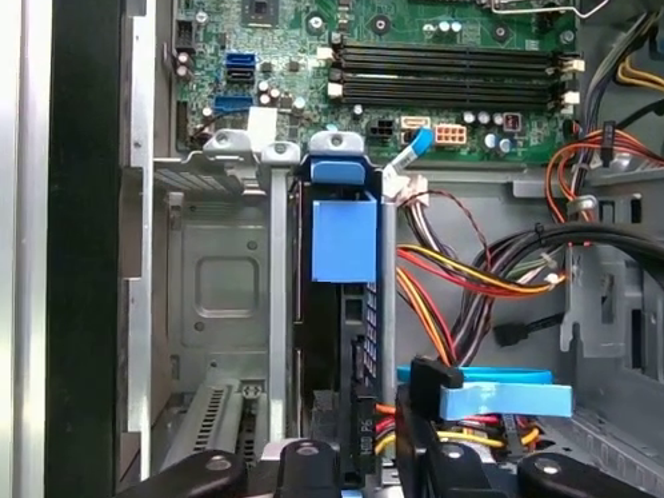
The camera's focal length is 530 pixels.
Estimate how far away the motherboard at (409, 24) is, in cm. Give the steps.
True size ≈ 24.0 cm
Edges: (176, 24), (575, 24)
Size in the image = 575 - 176 = 399 px
Distance = focal length · true size / size in the image = 530 · 24.0 / 399 = 31.9 cm
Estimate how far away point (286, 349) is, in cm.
17.0
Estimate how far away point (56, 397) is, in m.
0.14
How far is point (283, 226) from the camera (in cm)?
17.1
